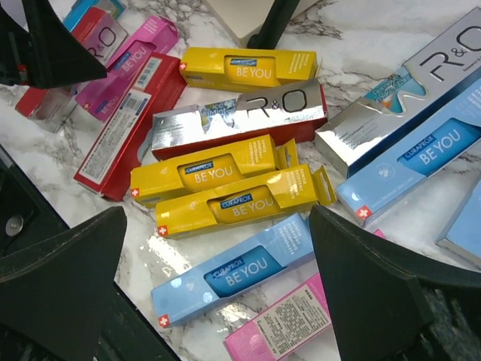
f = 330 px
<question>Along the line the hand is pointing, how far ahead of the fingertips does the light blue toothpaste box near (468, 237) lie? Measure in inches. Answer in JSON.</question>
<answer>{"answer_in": 1.4}</answer>
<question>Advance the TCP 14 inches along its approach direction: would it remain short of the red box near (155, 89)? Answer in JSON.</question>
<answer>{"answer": false}</answer>
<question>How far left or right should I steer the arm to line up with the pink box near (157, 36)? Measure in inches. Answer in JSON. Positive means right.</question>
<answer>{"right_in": -3.4}</answer>
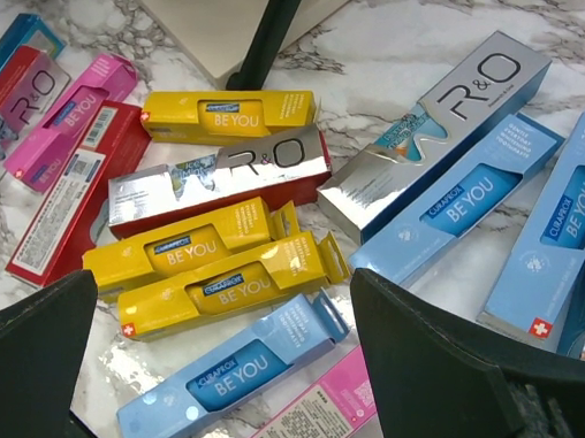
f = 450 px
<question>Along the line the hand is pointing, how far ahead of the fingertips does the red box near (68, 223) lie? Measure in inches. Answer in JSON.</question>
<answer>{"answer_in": 6.7}</answer>
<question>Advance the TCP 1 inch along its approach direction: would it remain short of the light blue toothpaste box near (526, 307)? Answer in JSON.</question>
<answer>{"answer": true}</answer>
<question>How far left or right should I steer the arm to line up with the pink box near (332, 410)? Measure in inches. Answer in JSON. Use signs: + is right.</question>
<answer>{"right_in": 2.5}</answer>
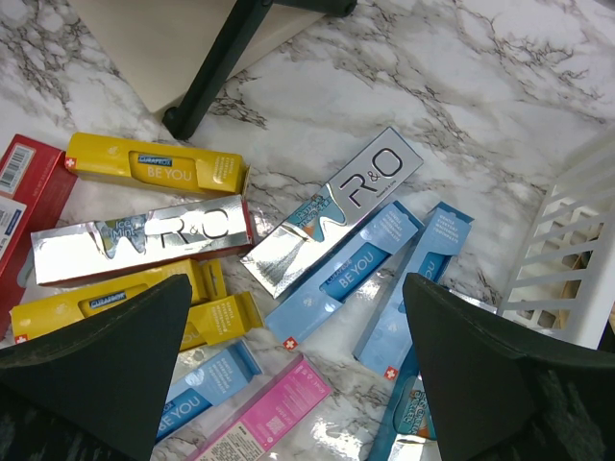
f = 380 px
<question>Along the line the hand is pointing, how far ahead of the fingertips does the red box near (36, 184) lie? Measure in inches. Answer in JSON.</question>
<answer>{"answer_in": 6.6}</answer>
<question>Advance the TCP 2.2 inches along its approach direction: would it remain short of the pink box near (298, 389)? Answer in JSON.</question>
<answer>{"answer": false}</answer>
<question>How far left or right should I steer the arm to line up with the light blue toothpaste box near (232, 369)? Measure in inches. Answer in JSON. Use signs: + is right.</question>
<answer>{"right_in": -2.4}</answer>
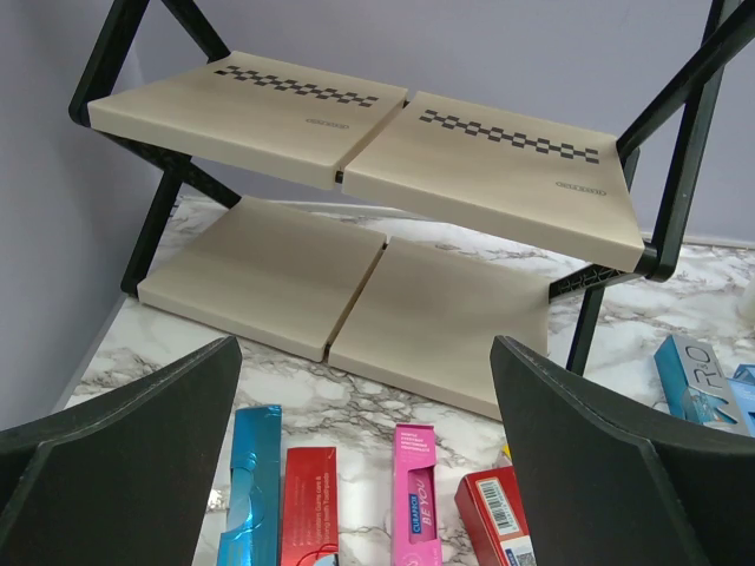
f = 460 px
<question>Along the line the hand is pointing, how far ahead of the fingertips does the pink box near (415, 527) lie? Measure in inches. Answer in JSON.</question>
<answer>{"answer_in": 0.2}</answer>
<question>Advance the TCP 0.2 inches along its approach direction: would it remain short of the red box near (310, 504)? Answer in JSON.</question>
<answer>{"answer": true}</answer>
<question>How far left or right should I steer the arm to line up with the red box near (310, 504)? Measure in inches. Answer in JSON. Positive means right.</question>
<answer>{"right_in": -1.8}</answer>
